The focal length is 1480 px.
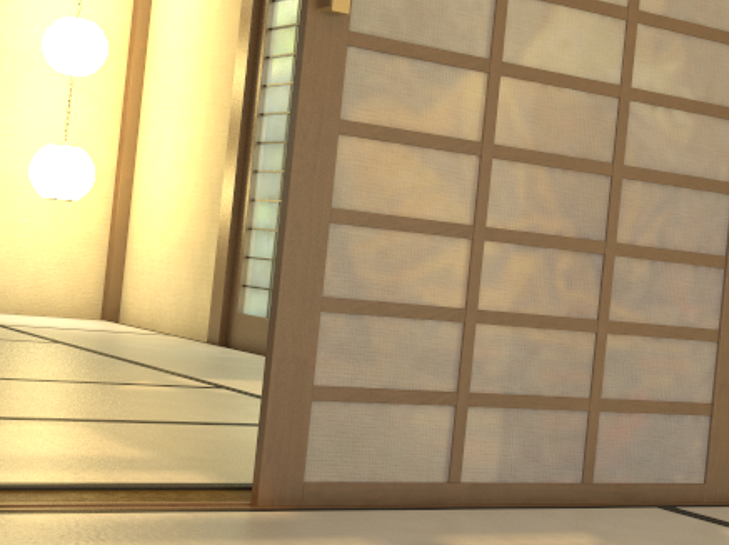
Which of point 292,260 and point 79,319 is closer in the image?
point 292,260

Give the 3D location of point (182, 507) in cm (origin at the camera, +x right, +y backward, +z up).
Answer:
(-34, -284, -45)

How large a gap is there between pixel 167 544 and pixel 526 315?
1096 mm

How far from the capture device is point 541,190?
10.7ft

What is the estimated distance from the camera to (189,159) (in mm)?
8434

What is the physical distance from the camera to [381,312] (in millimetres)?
3065

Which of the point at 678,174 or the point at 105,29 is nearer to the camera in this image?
the point at 678,174

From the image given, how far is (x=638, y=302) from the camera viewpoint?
3.44 meters

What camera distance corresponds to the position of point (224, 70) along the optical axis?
8139 mm

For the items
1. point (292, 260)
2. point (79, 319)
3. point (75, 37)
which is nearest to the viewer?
point (292, 260)

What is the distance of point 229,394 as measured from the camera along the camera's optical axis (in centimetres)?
516

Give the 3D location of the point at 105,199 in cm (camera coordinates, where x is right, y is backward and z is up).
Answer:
(-157, -910, 45)

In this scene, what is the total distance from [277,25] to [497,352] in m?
4.74

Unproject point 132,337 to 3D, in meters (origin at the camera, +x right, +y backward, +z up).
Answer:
(-1.19, -7.70, -0.33)

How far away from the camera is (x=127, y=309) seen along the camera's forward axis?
9002mm

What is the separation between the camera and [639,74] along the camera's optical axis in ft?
11.2

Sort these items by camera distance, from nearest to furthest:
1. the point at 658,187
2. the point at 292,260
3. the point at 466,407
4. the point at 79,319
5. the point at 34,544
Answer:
1. the point at 34,544
2. the point at 292,260
3. the point at 466,407
4. the point at 658,187
5. the point at 79,319

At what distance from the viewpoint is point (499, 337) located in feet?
10.6

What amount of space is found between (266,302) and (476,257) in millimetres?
4427

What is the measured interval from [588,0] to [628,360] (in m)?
0.84

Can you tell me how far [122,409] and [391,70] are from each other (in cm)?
175

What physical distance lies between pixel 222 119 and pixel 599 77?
4.95 metres

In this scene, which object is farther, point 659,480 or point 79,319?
point 79,319
